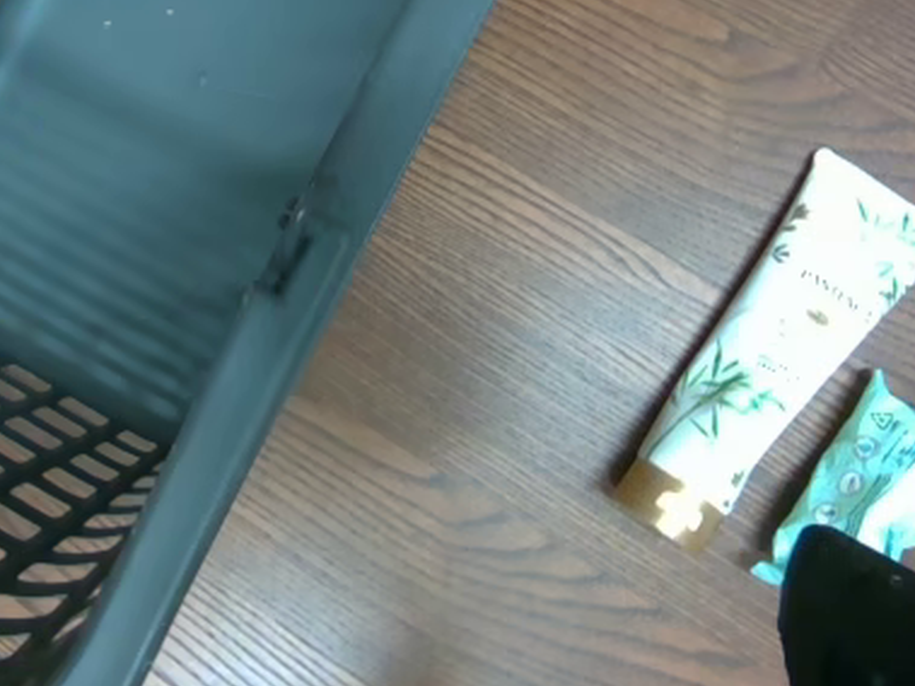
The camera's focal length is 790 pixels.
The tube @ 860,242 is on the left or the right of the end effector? My answer: right.
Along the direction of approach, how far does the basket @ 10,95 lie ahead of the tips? Something like 39.7 centimeters.
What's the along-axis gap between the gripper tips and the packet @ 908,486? That'd be 21.9 centimeters.
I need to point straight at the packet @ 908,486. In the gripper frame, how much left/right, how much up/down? Move 26.1 centimeters to the right and 17.1 centimeters down.
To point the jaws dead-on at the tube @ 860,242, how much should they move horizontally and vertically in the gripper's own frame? The sideways and vertical offset from the gripper's axis to the tube @ 860,242 is 25.3 centimeters to the right and 7.7 centimeters down.
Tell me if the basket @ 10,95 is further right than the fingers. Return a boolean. False
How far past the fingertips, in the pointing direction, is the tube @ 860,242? 29.2 centimeters.
